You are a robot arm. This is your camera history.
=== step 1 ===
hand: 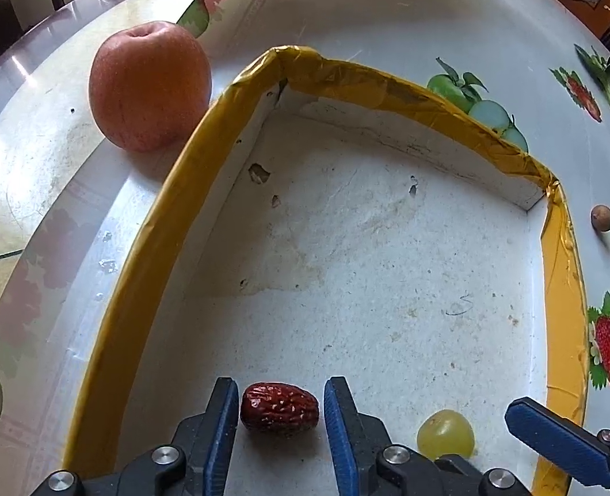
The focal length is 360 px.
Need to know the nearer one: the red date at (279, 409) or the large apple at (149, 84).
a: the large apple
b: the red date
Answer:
b
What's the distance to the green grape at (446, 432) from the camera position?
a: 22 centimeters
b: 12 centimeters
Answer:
b
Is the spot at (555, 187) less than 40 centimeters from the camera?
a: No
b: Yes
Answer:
b
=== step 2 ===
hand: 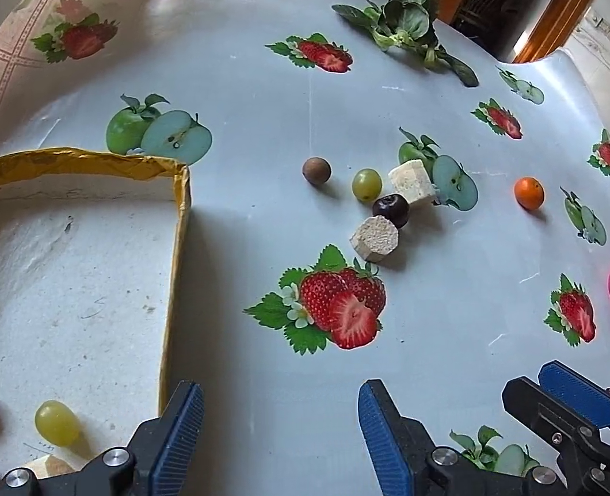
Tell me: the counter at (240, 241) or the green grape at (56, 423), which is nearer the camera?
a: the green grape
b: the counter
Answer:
a
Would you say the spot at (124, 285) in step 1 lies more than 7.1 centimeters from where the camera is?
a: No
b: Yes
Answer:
b
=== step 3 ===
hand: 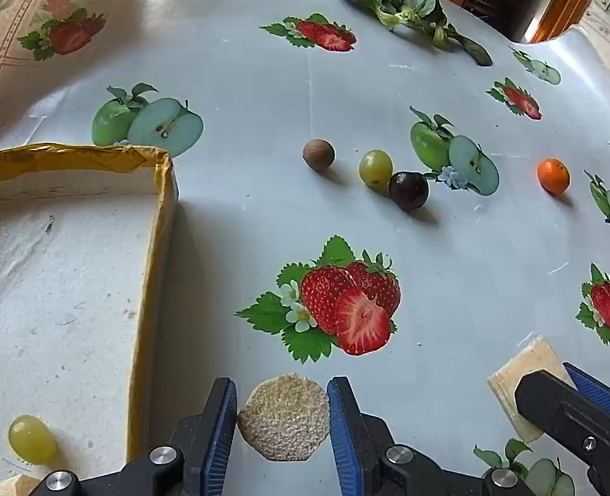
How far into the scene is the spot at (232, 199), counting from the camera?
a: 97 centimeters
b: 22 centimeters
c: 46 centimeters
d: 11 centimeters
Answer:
b
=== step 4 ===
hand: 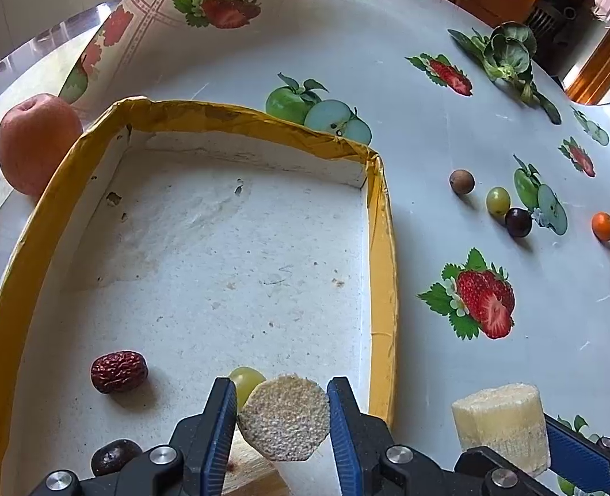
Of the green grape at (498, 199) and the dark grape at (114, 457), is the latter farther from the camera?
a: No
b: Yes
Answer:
a
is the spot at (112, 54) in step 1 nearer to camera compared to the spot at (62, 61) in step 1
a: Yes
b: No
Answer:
a
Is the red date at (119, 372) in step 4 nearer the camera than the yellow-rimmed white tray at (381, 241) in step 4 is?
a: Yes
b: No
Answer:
a
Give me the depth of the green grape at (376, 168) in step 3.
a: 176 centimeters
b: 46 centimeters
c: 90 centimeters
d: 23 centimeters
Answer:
d
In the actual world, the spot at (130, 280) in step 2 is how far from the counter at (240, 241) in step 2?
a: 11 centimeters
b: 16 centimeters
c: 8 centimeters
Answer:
c
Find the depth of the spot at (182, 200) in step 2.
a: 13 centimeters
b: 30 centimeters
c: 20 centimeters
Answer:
c
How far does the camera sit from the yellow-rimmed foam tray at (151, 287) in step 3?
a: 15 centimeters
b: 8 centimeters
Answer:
a
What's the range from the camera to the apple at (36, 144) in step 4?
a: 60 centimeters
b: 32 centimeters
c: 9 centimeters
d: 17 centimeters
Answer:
d
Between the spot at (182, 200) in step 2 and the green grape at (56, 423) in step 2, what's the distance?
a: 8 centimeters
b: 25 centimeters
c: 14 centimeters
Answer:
c
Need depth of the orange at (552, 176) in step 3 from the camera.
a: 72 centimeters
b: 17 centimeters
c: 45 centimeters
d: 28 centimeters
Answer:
d
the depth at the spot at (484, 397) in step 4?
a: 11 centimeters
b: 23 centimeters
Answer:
a
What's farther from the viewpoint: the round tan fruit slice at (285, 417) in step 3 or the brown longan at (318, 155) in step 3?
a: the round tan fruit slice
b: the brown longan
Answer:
b
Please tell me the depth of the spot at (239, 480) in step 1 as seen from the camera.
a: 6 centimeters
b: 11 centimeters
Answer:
b
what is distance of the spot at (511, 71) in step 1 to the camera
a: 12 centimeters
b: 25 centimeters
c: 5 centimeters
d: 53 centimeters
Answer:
b
